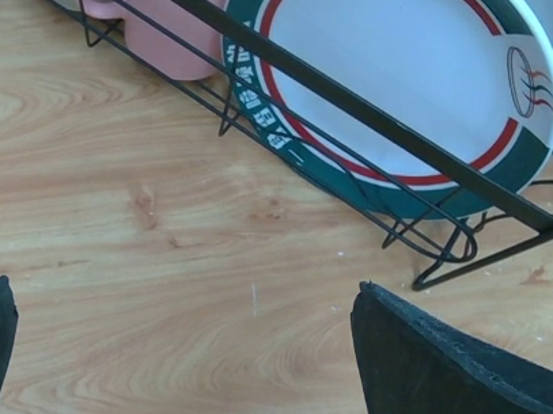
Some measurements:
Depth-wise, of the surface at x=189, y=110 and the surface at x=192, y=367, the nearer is the surface at x=192, y=367.
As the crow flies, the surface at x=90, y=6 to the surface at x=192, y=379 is 10 inches.
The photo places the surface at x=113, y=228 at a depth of 15 inches.
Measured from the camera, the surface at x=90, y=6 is 15 inches away.
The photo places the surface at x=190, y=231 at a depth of 16 inches.
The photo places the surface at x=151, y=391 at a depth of 14 inches.
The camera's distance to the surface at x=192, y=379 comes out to 14 inches.
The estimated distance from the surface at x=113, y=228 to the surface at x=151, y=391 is 4 inches.
